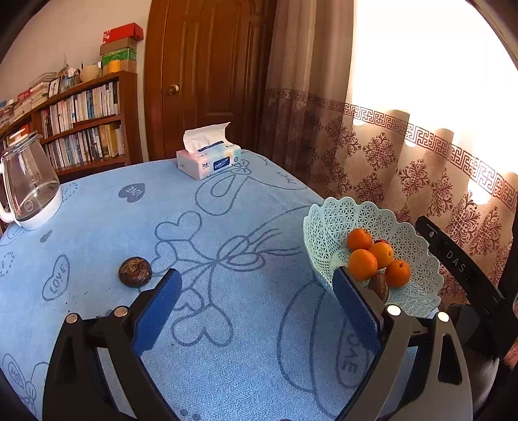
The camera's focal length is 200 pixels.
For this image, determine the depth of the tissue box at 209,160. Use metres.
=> Approximately 0.402 metres.
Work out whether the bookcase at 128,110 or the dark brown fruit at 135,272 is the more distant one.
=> The bookcase, it's more distant.
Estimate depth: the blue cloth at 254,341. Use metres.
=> About 0.165 metres from the camera.
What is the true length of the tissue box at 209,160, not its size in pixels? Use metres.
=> About 0.150 metres.
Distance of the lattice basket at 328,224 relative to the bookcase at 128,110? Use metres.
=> It's about 1.238 metres.
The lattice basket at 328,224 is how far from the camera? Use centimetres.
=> The depth is 28.2 centimetres.
